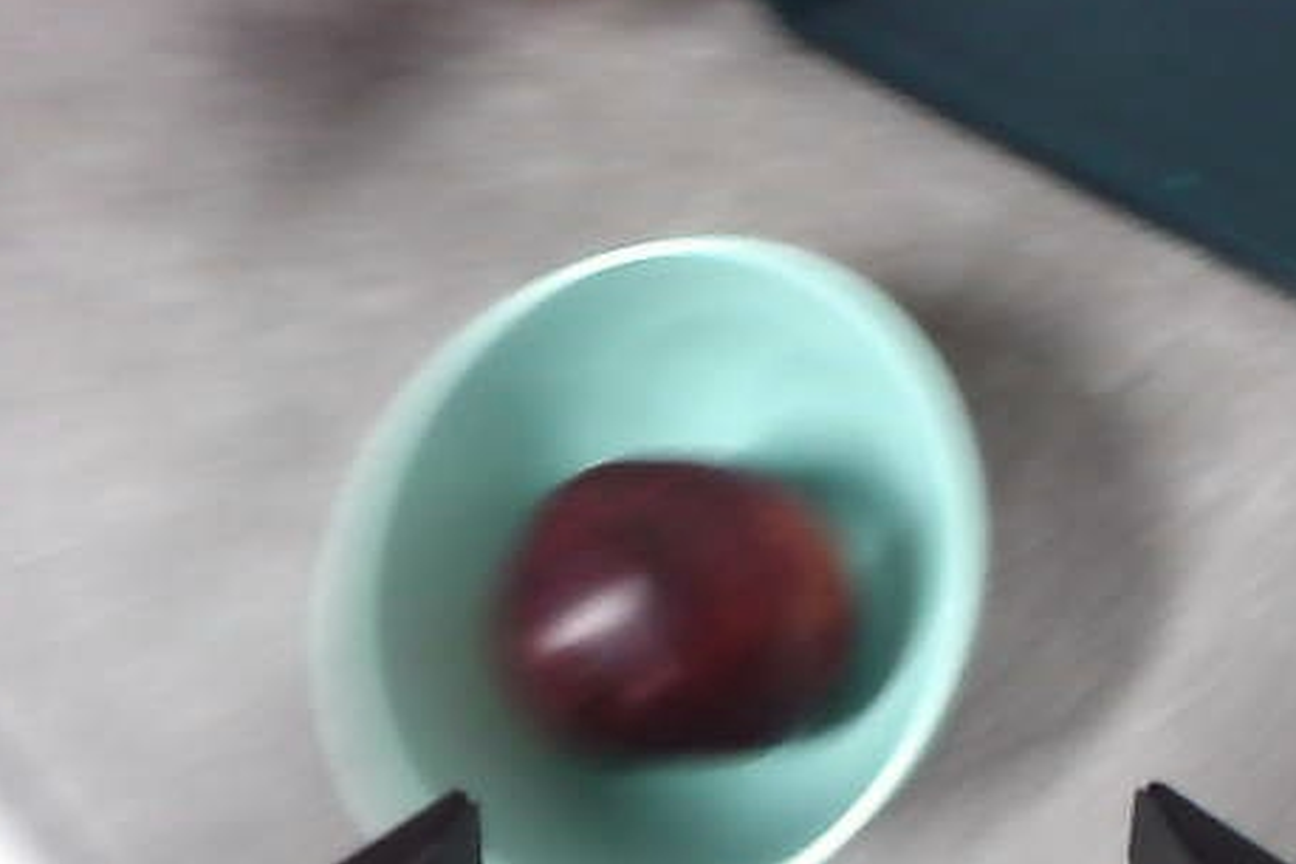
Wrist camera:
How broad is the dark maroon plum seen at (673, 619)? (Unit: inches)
2.5 inches.
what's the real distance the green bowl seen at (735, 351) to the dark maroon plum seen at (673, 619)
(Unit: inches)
2.6 inches.
